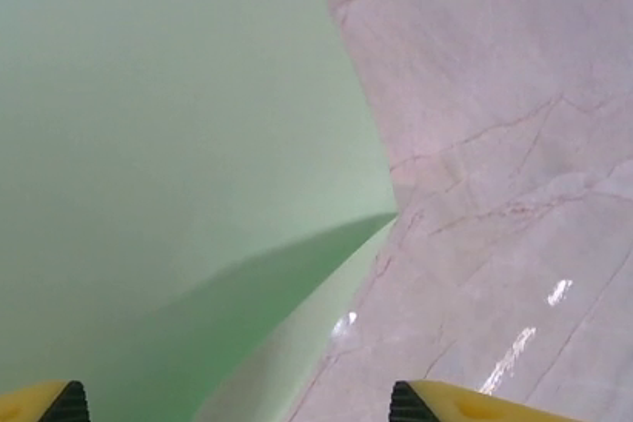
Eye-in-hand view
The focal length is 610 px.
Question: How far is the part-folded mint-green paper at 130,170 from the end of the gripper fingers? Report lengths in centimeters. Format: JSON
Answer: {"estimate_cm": 6.5}

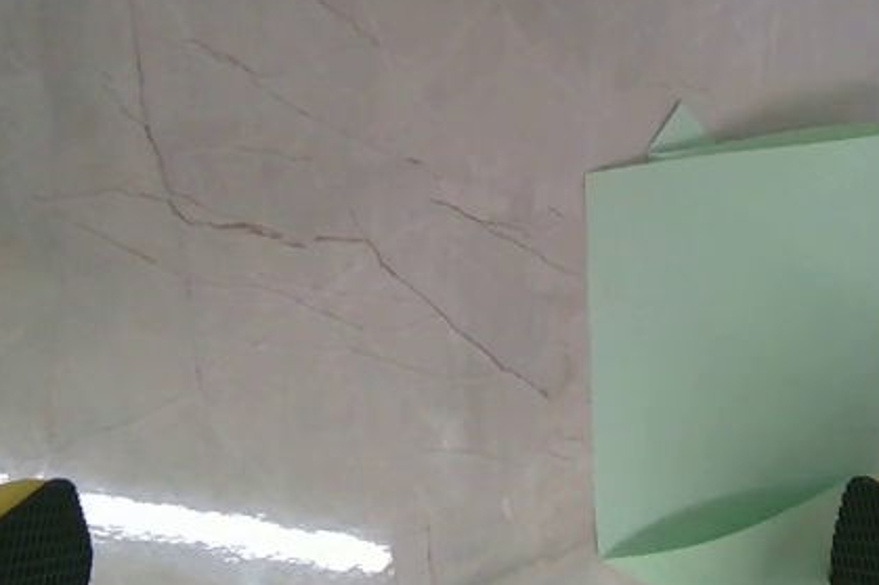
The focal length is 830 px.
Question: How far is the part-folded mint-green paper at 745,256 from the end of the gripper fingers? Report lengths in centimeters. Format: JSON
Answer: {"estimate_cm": 13.7}

